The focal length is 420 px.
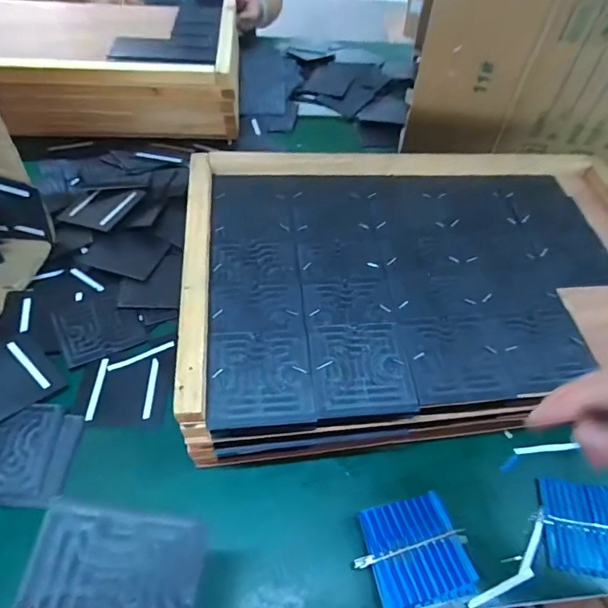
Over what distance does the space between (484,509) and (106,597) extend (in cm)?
29.5

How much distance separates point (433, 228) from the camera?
435 millimetres

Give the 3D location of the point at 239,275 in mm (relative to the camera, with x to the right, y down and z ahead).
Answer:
(-56, -23, 383)

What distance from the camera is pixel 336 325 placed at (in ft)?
1.157

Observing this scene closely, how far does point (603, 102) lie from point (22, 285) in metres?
0.752

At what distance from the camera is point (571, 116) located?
592 mm

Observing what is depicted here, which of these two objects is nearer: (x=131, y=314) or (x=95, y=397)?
(x=95, y=397)

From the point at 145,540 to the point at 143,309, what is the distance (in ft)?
0.949

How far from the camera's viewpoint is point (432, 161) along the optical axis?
0.486m

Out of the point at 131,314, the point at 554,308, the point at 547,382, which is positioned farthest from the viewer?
the point at 131,314

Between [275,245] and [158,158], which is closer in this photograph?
[275,245]

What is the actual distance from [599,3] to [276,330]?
0.534 meters

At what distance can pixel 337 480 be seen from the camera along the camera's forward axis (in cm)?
36.0

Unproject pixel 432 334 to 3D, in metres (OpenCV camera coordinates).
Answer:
(0.110, 0.028, 0.354)

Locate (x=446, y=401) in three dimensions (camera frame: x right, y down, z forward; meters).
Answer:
(0.113, 0.078, 0.321)

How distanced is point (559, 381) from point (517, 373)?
0.109ft

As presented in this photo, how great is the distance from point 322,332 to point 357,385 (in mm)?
54

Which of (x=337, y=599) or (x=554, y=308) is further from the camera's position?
(x=554, y=308)

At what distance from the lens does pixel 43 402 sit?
385 mm

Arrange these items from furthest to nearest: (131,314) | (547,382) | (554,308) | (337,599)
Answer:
1. (131,314)
2. (554,308)
3. (547,382)
4. (337,599)

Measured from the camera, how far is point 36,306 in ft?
1.484

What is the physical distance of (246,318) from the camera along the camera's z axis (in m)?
0.354

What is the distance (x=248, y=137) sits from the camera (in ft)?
2.376
